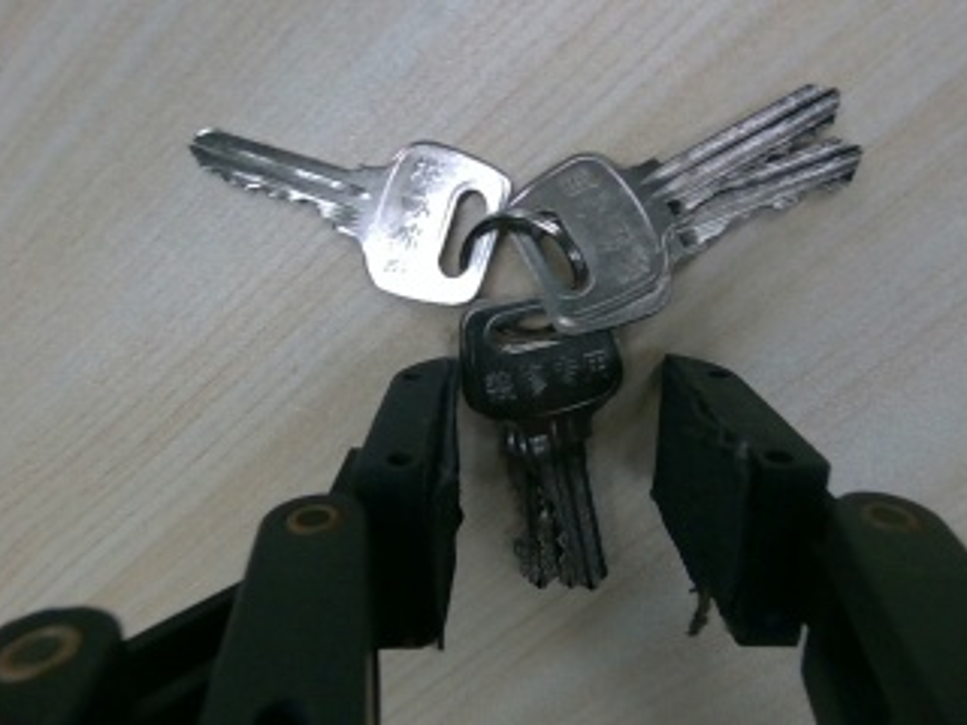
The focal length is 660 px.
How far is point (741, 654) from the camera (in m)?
0.122
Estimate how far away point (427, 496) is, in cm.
7.2
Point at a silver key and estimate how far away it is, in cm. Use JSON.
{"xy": [388, 203], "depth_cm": 10.8}
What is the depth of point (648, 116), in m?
0.104
